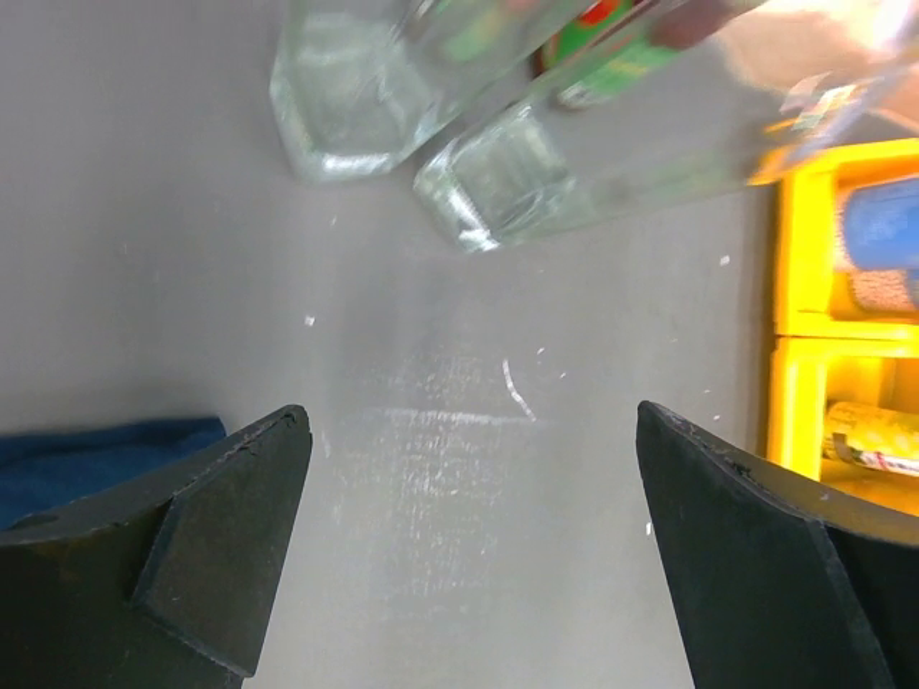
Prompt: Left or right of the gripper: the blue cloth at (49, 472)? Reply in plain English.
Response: Horizontally, the blue cloth at (49, 472) is offset from the gripper to the left.

